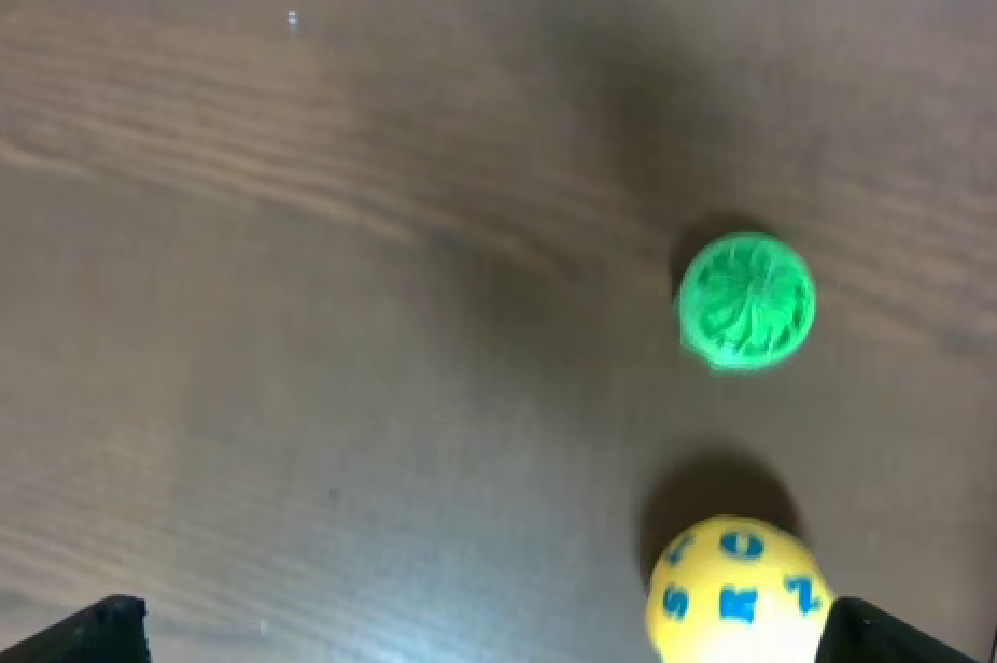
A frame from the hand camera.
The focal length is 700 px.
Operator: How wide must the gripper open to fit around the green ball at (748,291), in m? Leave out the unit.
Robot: 0.052
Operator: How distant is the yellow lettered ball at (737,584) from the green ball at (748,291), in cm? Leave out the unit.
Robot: 11.1
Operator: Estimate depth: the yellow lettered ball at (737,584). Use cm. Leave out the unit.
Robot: 22.6
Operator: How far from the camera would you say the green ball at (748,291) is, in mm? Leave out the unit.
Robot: 268
